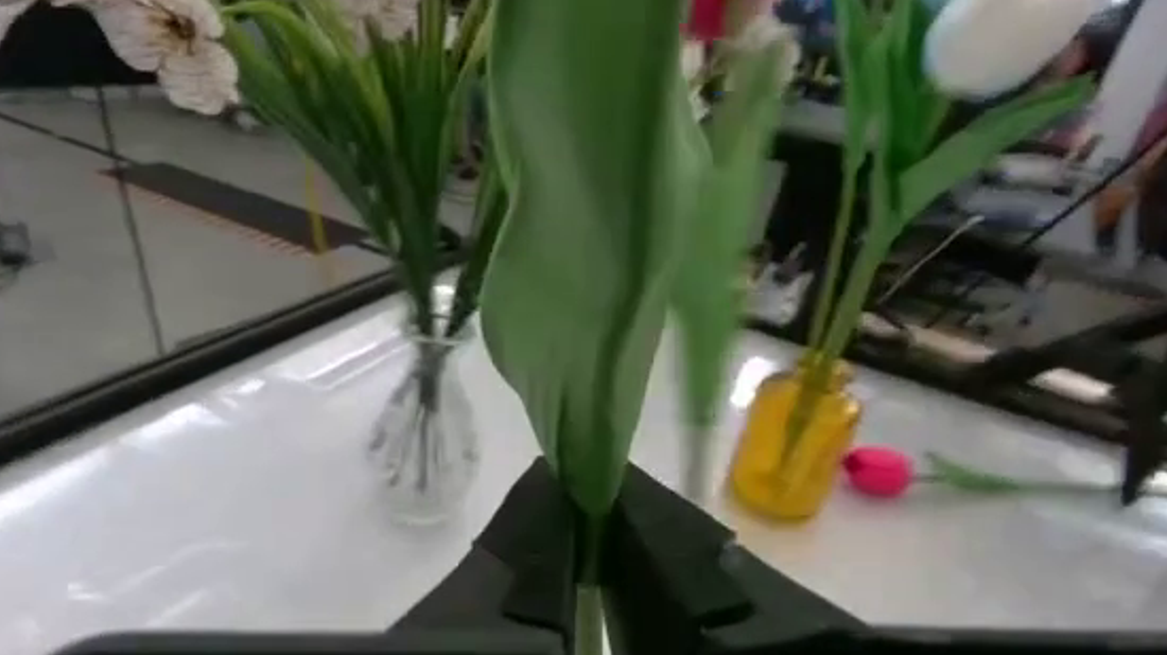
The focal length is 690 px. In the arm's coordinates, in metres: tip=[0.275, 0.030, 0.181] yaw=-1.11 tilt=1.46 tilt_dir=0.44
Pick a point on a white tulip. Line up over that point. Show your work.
White tulip: pixel (1002, 30)
Spot straight below the gripper: (578, 497)
Gap right in the image ≈ 0.126 m
Gap up in the image ≈ 0.145 m
Image right, in the arm's axes = (cos(yaw), sin(yaw)) = (cos(-1.11), sin(-1.11)) = (0.445, -0.896)
Image up, in the arm's axes = (-sin(yaw), cos(yaw)) = (0.896, 0.445)
Move = gap right × image right + gap up × image up = 0.126 × (0.445, -0.896) + 0.145 × (0.896, 0.445) = (0.186, -0.048) m
New position = tip + move = (0.275, 0.030) + (0.186, -0.048) = (0.461, -0.018) m
Distance to move = √(0.186² + (-0.048)²) = 0.192 m
Lined up before the move (within 0.02 m)? 0.192 ≥ 0.02, so no
